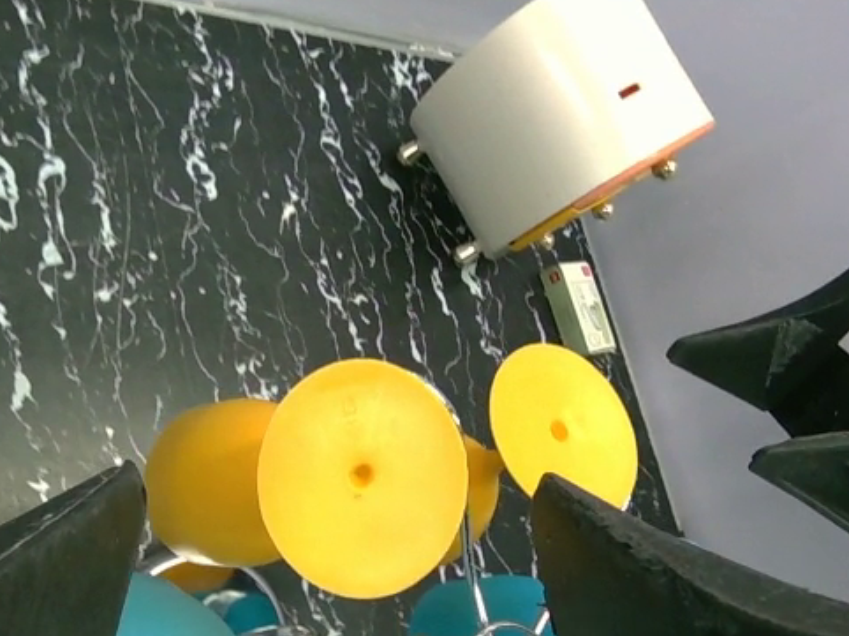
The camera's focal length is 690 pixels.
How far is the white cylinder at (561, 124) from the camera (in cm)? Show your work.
True size: about 17.4 cm
Endpoints: (502, 24), (606, 200)
Size in pixels = sqrt((606 - 502)^2 + (200 - 24)^2) = 204 px
Distance from the camera = focal length * true size / size in pixels = 690 * 17.4 / 204 = 58.9 cm
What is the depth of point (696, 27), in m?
0.82
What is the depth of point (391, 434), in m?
0.23
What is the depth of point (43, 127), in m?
0.55
